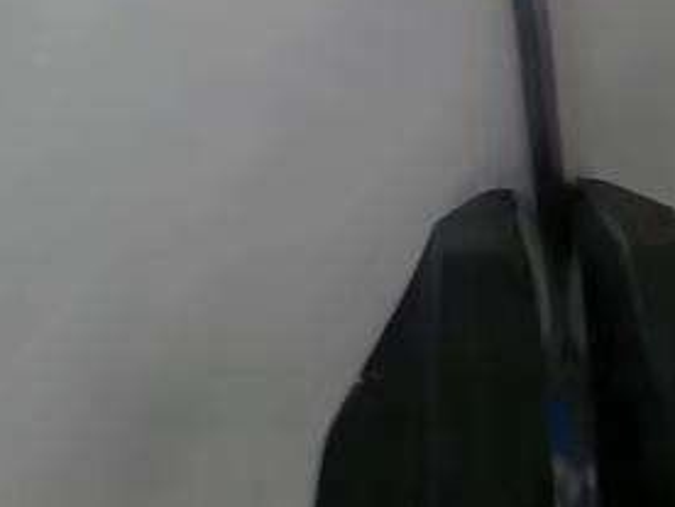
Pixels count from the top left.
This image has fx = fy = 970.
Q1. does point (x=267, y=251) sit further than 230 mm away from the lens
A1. No.

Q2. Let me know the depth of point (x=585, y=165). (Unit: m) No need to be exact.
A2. That's 0.10 m.

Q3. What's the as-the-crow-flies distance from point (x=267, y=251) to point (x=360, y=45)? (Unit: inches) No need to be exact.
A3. Best guess: 1 in.

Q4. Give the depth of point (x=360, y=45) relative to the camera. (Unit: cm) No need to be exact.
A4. 9 cm or so.

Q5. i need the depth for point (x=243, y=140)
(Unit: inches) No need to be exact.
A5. About 4 in.

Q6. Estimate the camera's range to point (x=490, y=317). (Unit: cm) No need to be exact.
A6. It's 7 cm away.

